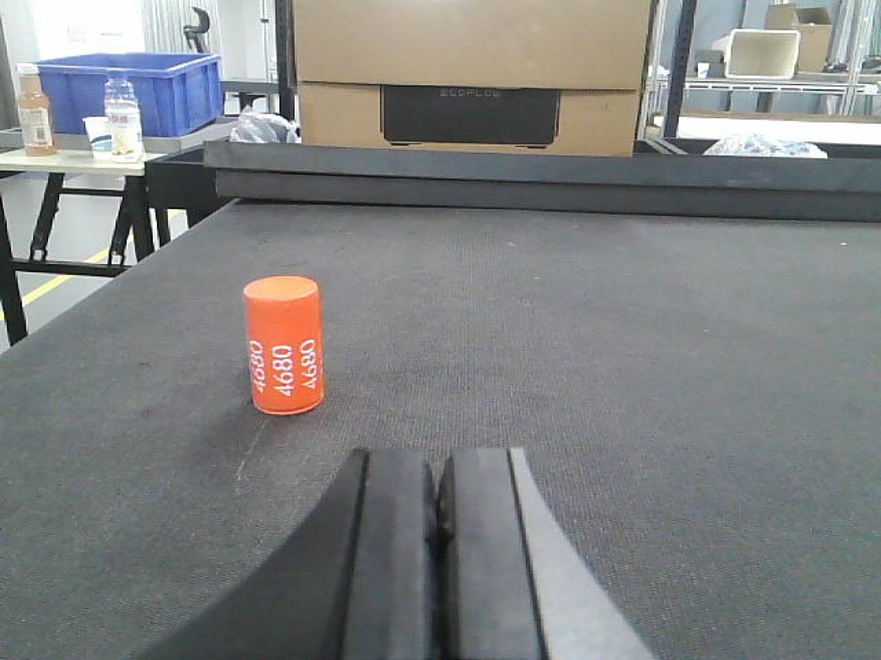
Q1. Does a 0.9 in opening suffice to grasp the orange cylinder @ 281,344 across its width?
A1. no

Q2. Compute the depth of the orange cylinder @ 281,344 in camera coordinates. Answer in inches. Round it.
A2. 16

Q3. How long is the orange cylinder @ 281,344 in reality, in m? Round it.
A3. 0.09

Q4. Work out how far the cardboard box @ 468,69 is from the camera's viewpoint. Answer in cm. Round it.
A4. 91

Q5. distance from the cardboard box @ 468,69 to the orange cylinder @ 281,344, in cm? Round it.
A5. 61

